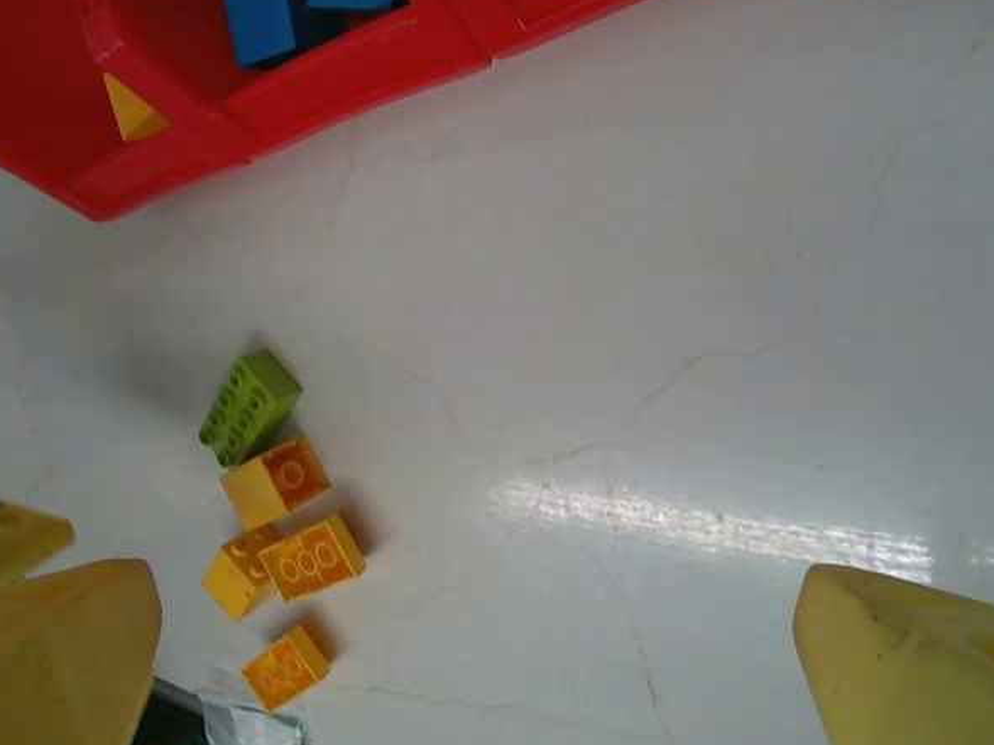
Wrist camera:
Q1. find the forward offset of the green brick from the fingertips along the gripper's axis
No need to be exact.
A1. 0.21 m

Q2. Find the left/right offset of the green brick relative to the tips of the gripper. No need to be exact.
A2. 0.11 m left

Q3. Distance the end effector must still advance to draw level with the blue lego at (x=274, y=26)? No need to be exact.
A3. 0.20 m

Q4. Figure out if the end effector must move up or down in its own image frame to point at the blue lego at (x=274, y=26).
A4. up

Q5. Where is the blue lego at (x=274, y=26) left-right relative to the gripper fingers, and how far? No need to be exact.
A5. 0.08 m left

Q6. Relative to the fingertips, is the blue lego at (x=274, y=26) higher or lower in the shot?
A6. higher

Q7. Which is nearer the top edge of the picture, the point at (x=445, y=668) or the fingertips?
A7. the fingertips

